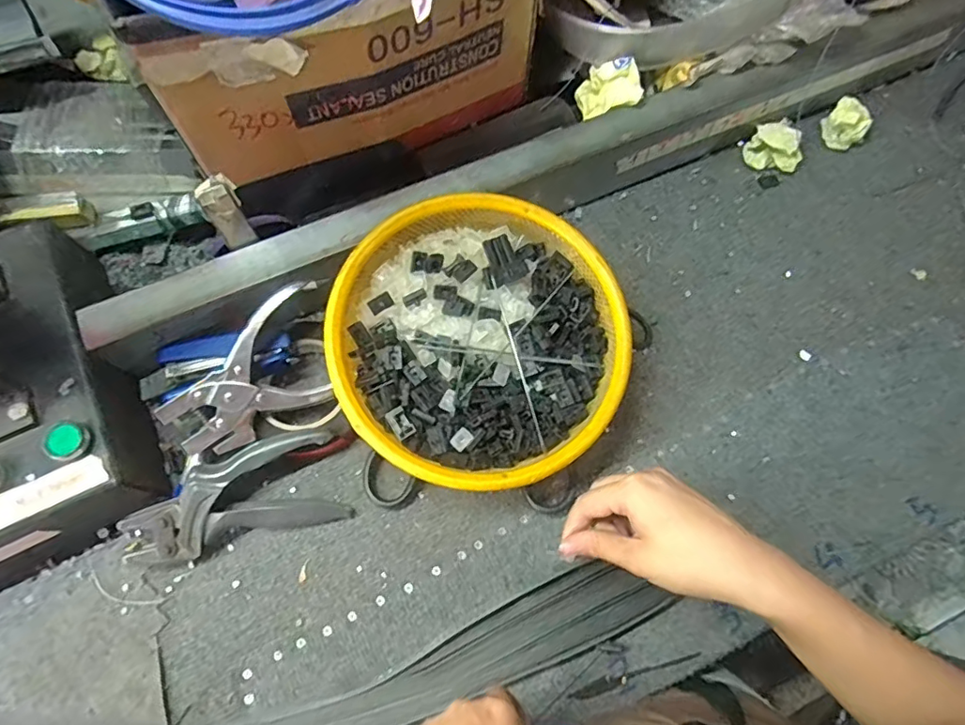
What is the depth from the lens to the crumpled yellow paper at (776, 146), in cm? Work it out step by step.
Edges: (741, 152), (802, 153)
Real size across the line of sight ≈ 6.4 cm
Size in the image = √((802 - 741)² + (153 - 152)²) = 61 px
Focal length ≈ 550 px
Depth = focal length · real size / size in the image = 550 · 6.4 / 61 = 57.7 cm
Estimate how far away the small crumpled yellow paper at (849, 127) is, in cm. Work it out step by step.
Edges: (864, 105), (827, 147)
Real size across the line of sight ≈ 6.1 cm
Size in the image = √((864 - 827)² + (147 - 105)²) = 56 px
Depth = focal length · real size / size in the image = 550 · 6.1 / 56 = 59.9 cm
